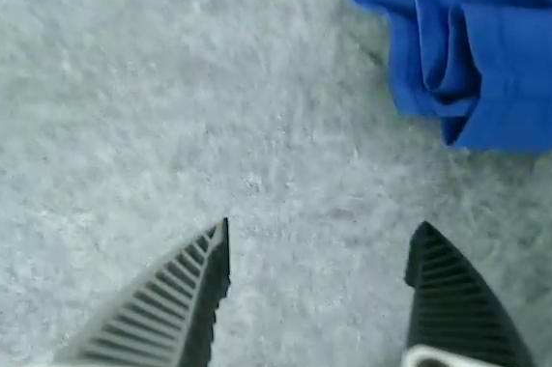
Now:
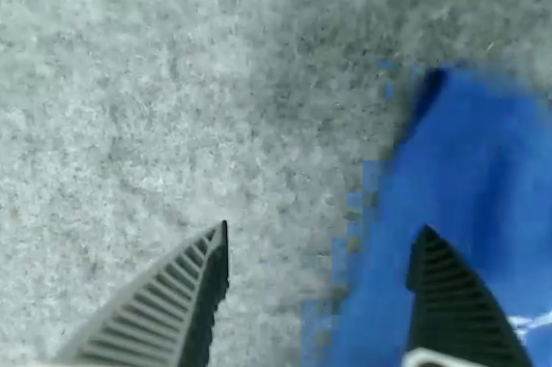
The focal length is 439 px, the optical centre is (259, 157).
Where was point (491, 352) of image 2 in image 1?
on the gripper
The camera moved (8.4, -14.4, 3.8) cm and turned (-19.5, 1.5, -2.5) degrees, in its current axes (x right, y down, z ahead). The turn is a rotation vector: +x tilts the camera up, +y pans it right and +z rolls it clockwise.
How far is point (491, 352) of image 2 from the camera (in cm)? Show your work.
In image 1: it moves with the camera, so can't triangulate
Depth ≈ 7.9 cm
